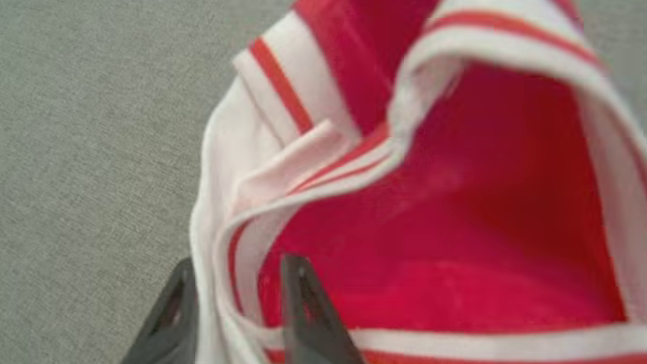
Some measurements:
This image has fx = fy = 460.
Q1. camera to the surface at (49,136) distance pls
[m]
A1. Depth: 0.228 m.

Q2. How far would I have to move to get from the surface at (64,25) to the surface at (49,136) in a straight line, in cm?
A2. Around 8.4 cm, point to point.

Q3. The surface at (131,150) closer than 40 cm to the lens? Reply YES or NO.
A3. YES

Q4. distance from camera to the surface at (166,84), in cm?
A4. I'd estimate 23.0 cm.

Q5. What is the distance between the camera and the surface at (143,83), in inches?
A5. Depth: 9.2 in.

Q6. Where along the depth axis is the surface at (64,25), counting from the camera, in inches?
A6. About 10.6 in.

